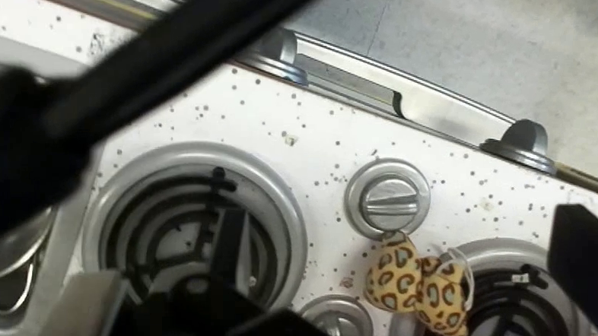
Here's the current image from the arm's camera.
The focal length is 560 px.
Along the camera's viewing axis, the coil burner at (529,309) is 36.7 cm out.
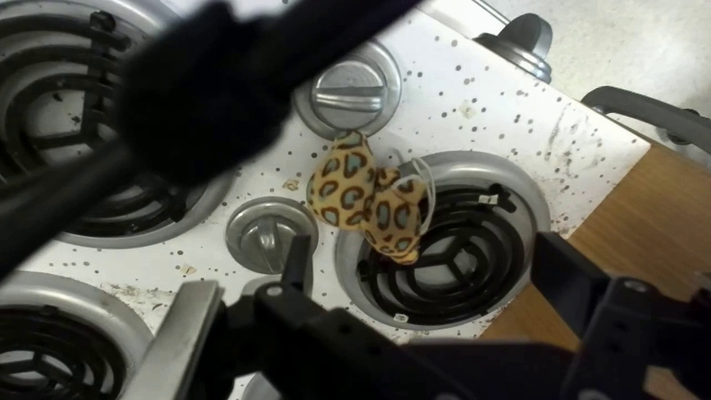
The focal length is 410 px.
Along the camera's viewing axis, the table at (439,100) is 21.3 cm out.
